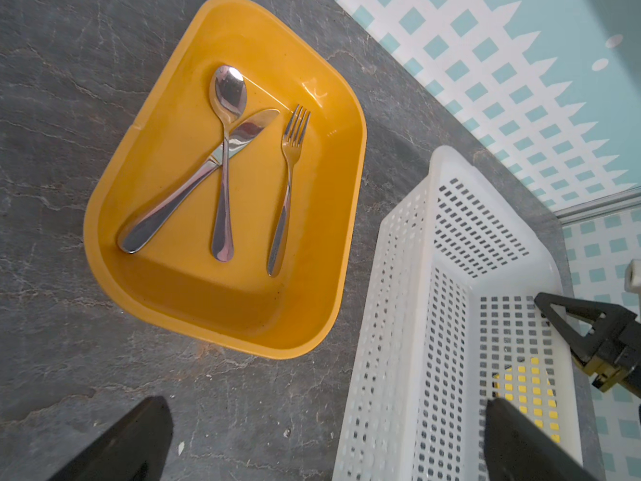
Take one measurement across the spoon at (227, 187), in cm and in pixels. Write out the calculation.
True size ~ 16.0 cm
Edges: (227, 65), (227, 260)
Apparent size = 260 - 65 = 195 px
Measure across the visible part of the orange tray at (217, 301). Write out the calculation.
True size ~ 16.4 cm
Edges: (132, 124), (349, 245)
Apparent size = sqrt((349 - 132)**2 + (245 - 124)**2) = 248 px
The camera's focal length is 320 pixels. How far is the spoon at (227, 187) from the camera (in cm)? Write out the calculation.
Depth = focal length * true size / apparent size = 320 * 16.0 / 195 = 26.3 cm
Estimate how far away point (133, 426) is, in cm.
7.9
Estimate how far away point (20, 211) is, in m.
0.19
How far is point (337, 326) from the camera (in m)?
0.32
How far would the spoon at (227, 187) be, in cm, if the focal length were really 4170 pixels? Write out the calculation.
Depth = focal length * true size / apparent size = 4170 * 16.0 / 195 = 342.2 cm
